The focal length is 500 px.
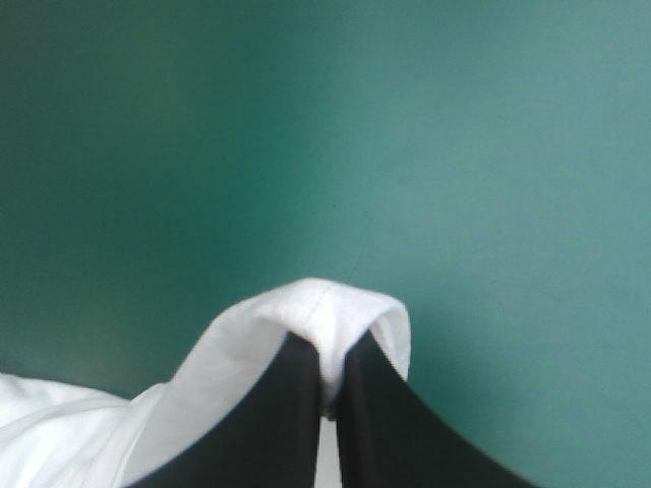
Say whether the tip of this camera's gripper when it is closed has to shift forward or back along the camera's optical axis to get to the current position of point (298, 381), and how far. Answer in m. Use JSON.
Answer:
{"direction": "back", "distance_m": 0.035}

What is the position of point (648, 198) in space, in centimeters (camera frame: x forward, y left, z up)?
(22.0, -14.0, 0.9)

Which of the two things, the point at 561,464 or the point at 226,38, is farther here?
the point at 226,38

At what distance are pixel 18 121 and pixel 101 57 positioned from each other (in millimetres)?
59

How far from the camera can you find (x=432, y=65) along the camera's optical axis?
25.2cm

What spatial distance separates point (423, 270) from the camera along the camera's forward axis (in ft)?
0.75

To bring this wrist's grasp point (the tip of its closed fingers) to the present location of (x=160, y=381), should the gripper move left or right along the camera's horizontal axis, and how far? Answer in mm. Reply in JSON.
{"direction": "left", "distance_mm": 79}

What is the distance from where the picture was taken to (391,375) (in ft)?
0.30

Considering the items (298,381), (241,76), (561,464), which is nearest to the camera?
(298,381)

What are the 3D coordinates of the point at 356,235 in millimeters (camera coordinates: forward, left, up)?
(239, -15, -7)

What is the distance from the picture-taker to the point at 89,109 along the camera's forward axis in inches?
11.10

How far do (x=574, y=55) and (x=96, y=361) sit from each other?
0.27 m

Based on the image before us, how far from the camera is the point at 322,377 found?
0.10 metres

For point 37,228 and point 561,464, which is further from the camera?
point 37,228

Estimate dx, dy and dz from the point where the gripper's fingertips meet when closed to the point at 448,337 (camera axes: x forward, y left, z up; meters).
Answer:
(0.099, -0.053, -0.019)

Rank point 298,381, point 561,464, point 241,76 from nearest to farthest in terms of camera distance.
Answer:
1. point 298,381
2. point 561,464
3. point 241,76

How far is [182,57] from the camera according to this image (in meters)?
0.28

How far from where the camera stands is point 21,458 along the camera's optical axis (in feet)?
0.77

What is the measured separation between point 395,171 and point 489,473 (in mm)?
189

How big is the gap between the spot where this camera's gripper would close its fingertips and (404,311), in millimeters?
106

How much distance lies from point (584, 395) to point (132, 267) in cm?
21.5

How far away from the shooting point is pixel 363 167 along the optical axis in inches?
9.70

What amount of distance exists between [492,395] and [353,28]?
0.623ft

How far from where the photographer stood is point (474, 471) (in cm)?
6.3

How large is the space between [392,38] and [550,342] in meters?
0.16

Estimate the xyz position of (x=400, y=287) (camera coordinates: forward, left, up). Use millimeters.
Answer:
(230, -35, -31)
